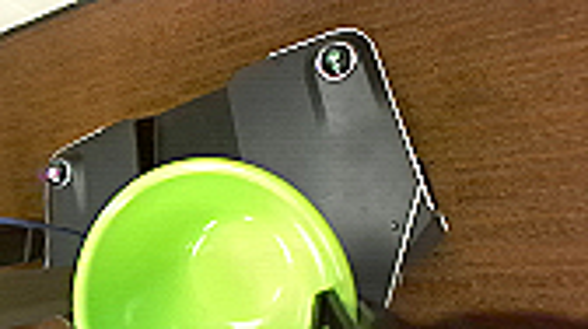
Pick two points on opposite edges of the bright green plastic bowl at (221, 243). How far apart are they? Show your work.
True span ≈ 12.3 cm
Opposite edges: (85, 243), (337, 243)
Span in the image = 337 - 85 = 252 px
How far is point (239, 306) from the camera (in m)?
0.162
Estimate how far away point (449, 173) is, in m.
0.595
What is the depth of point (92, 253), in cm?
15.6
